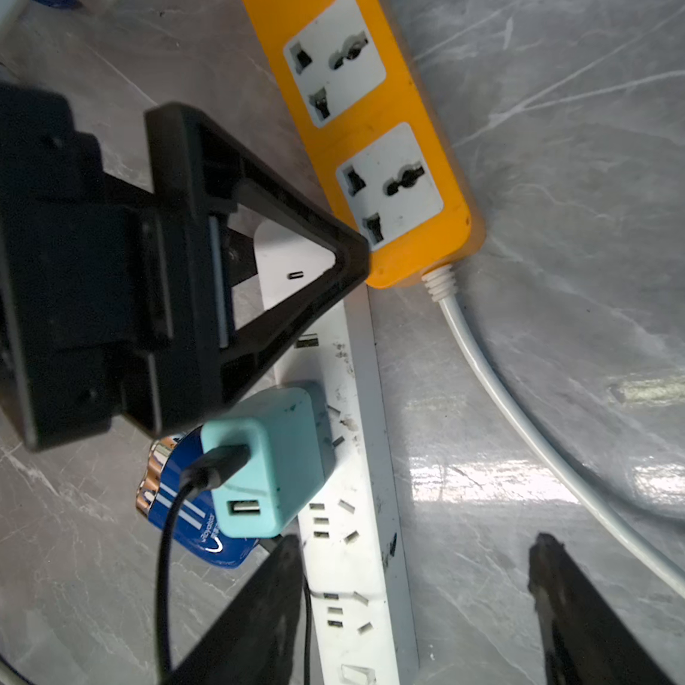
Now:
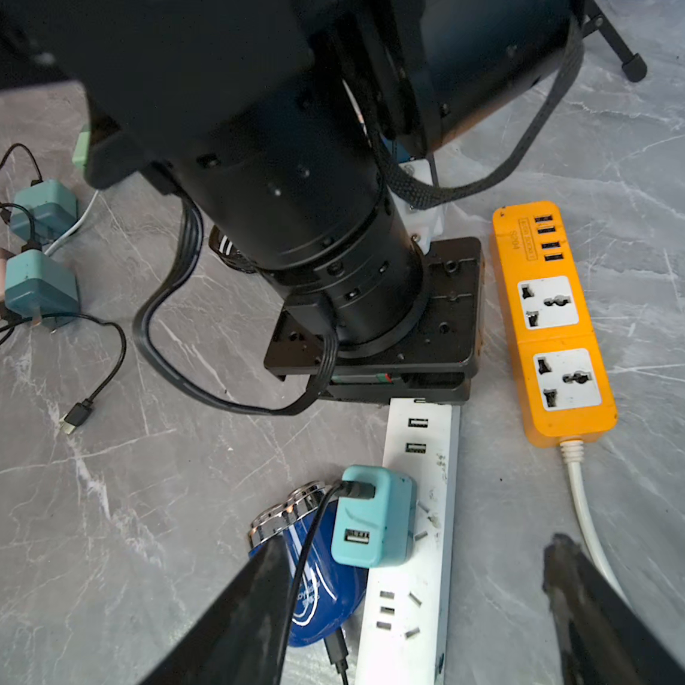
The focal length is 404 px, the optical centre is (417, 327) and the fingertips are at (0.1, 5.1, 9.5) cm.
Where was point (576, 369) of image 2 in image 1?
[399, 164]
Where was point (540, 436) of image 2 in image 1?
[378, 288]
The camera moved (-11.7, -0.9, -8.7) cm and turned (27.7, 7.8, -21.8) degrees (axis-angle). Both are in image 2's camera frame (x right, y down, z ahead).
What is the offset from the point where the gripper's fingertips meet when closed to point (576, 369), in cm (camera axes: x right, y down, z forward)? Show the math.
In image 1: (399, 164)
Lens distortion: small
Corrected for the turn = (399, 164) rotated by (-27.7, -7.8, 21.8) degrees = (369, 357)
Shift in x = 369 - 576 = -207 px
Pixels from centre = 369 - 417 = -48 px
Depth = (focal length * move right - pixels from centre * move ahead) / shift = (404 * (-11.7) - (-48) * (-8.7)) / (-207) = (-4726.8 - 417.6) / (-207) = -5144.4 / (-207) = 24.9 cm
Right of the camera ≈ 9.8 cm
Down from the camera ≈ 2.4 cm
Offset = (right, down, depth) - fingertips = (9.8, 2.4, 24.9) - (0.1, 5.1, 9.5) = (9.7, -2.7, 15.4) cm
Would the fingertips close on that exact spot? no
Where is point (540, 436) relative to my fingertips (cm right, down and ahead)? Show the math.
In image 1: (378, 288)
Lens distortion: small
Corrected for the turn = (378, 288) rotated by (-27.7, -7.8, 21.8) degrees = (297, 463)
Shift in x = 297 - 540 = -243 px
Pixels from centre = 297 - 417 = -120 px
Depth = (focal length * move right - pixels from centre * move ahead) / shift = (404 * (-11.7) - (-120) * (-8.7)) / (-243) = (-4726.8 - 1044) / (-243) = -5770.8 / (-243) = 23.7 cm
Right of the camera ≈ 7.3 cm
Down from the camera ≈ 6.0 cm
Offset = (right, down, depth) - fingertips = (7.3, 6.0, 23.7) - (0.1, 5.1, 9.5) = (7.2, 0.9, 14.2) cm
Would the fingertips close on that exact spot? no
